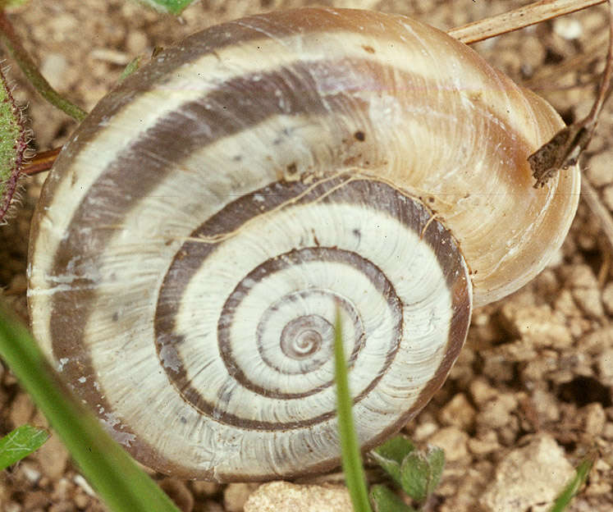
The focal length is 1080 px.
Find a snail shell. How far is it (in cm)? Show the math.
Position in the image: (287, 235)
Edge pixels: (57, 366), (533, 95)
Size in the image = √((533 − 57)² + (366 − 95)²) = 548 px
Actual size ≈ 1.7 cm
Distance from the camera = focal length × actual size ÷ size in the image = 1080 × 1.7 ÷ 548 = 3.4 cm
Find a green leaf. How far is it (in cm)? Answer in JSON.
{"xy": [422, 472], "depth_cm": 3.9}
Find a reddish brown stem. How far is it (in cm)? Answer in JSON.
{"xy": [40, 162], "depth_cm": 3.9}
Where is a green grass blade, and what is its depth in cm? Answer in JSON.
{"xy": [574, 482], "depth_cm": 3.3}
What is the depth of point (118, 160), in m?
0.03
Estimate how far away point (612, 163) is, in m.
0.04
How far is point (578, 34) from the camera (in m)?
0.05
